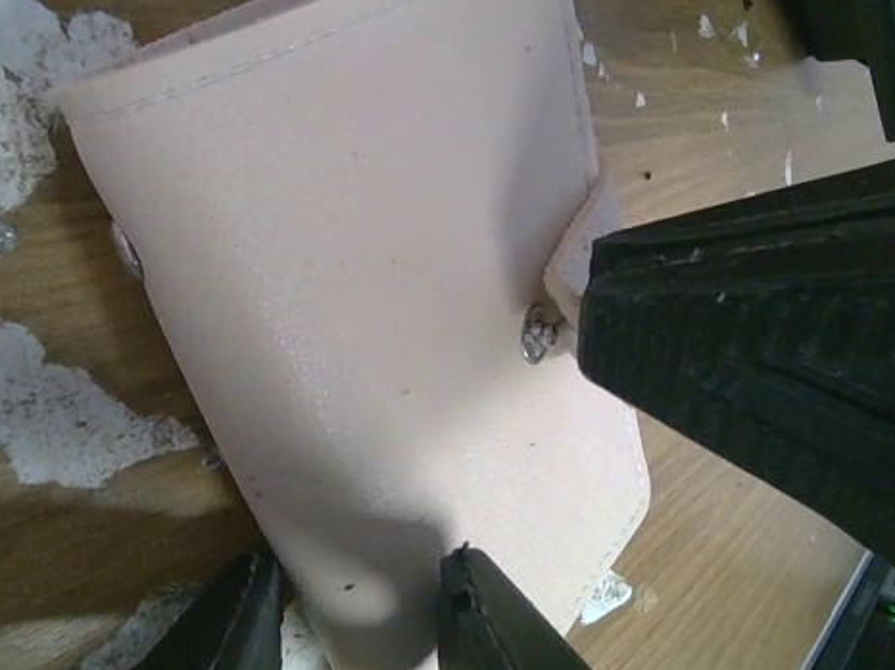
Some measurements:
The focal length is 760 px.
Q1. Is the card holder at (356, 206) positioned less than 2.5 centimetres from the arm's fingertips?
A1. No

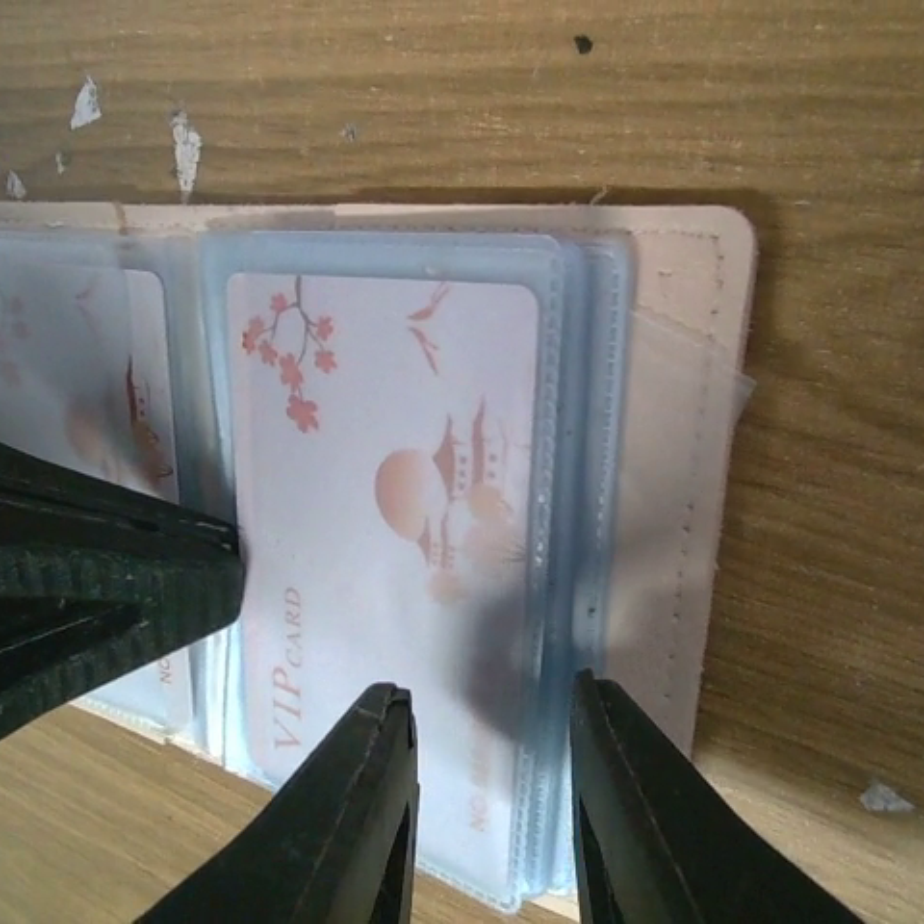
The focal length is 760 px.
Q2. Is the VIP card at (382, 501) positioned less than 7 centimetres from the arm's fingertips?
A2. Yes

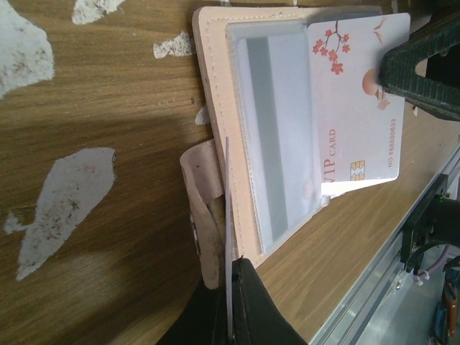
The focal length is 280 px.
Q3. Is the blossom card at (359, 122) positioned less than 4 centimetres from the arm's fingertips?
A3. No

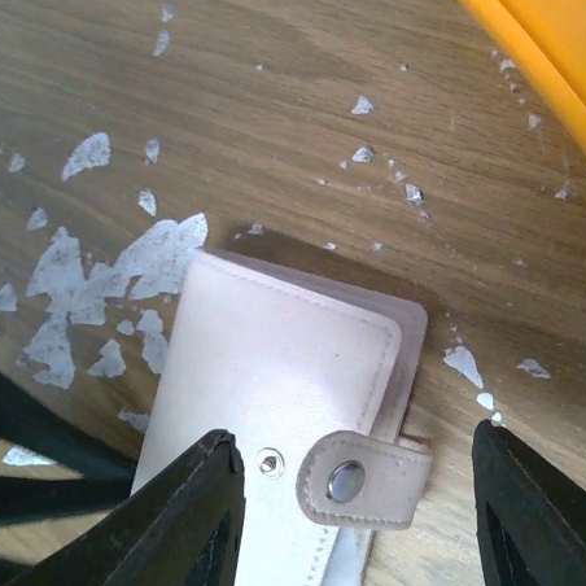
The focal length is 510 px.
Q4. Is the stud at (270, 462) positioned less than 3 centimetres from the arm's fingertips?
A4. No

